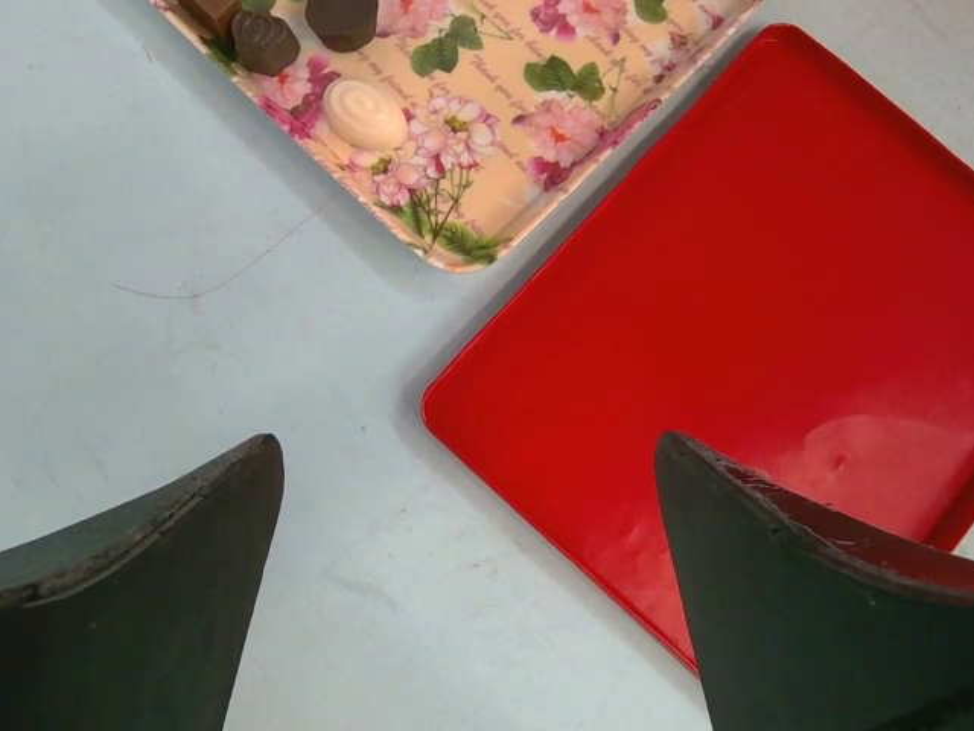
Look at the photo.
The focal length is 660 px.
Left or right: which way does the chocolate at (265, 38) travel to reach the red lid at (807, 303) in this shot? Right.
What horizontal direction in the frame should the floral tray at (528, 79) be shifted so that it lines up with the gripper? Left.
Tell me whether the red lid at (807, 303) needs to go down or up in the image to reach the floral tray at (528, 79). Up.
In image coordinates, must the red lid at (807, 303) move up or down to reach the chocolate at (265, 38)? Up.
